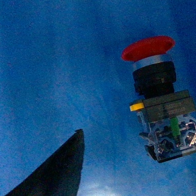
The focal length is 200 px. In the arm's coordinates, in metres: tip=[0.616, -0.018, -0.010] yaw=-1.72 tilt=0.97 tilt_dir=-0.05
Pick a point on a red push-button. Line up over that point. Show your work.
Red push-button: at (154, 48)
Where the gripper would land: (148, 154)
Gap right in the picture ~ 0.007 m
Gap up in the picture ~ 0.068 m
Picture right, in the arm's axes = (cos(yaw), sin(yaw)) = (cos(-1.72), sin(-1.72)) = (-0.149, -0.989)
Picture up, in the arm's axes = (-sin(yaw), cos(yaw)) = (0.989, -0.149)
Move = gap right * picture right + gap up * picture up = 0.007 * (-0.149, -0.989) + 0.068 * (0.989, -0.149) = (0.066, -0.017) m
New position = tip + move = (0.616, -0.018) + (0.066, -0.017) = (0.682, -0.035) m
Length of the move = sqrt(0.066**2 + (-0.017)**2) = 0.068 m
Lined up before moving (within 0.02 m)? 0.068 >= 0.02, so no
